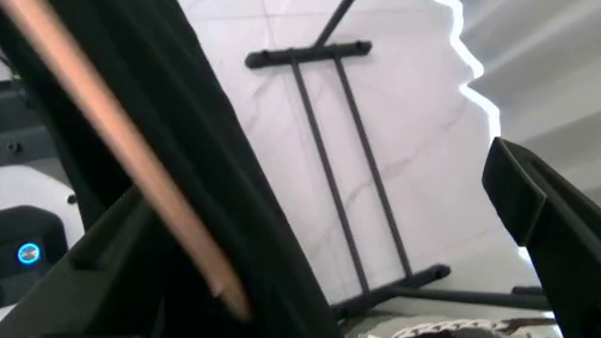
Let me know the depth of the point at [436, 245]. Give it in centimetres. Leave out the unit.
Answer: 112.0
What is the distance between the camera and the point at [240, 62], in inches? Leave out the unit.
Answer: 42.0
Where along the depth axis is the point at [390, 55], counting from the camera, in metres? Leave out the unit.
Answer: 1.231
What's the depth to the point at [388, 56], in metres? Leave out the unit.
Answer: 1.228
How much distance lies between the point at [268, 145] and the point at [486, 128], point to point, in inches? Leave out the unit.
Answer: 29.5
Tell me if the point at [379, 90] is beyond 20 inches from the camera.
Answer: yes
